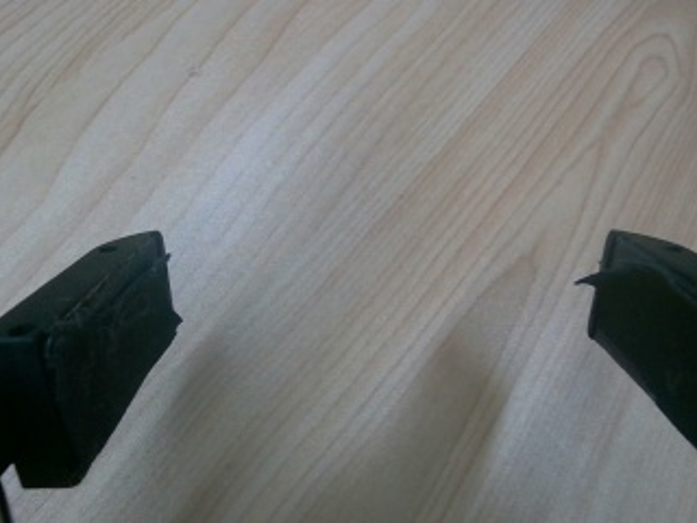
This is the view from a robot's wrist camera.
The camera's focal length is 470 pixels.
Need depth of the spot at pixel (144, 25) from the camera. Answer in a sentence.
The spot at pixel (144, 25) appears at a camera distance of 14.8 centimeters.
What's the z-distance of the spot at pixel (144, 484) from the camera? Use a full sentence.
The distance from the camera to the spot at pixel (144, 484) comes out to 9.6 centimeters.
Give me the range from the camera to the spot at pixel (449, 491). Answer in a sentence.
Looking through the camera, the spot at pixel (449, 491) is about 10.3 centimeters away.
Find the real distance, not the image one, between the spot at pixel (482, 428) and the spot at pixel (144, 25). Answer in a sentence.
As the crow flies, the spot at pixel (482, 428) to the spot at pixel (144, 25) is 15.3 centimeters.
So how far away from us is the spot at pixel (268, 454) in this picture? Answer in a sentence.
From where the picture was taken, the spot at pixel (268, 454) is about 10.1 centimeters away.
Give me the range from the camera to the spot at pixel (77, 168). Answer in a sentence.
In camera coordinates, the spot at pixel (77, 168) has a depth of 12.3 centimeters.
